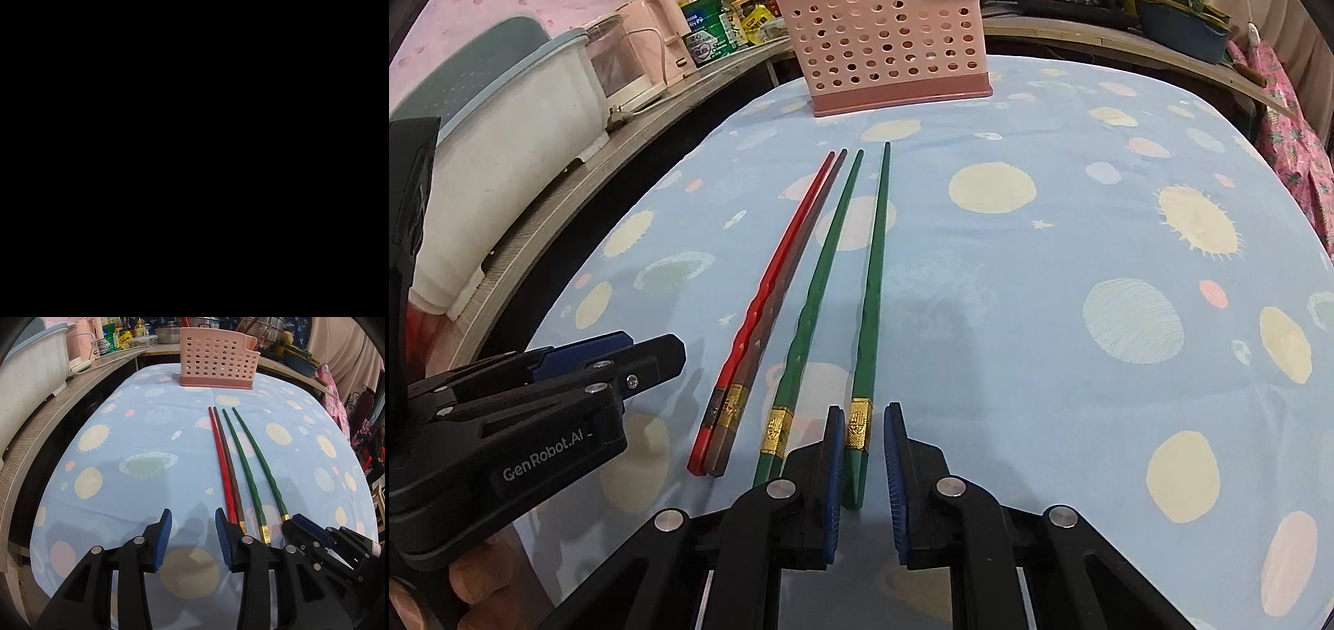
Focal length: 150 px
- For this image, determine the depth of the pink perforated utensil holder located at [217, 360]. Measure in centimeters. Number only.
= 25.1
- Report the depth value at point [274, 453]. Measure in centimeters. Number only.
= 19.5
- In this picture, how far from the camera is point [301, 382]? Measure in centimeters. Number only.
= 55.0
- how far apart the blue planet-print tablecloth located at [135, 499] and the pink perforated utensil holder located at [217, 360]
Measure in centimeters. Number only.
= 31.5
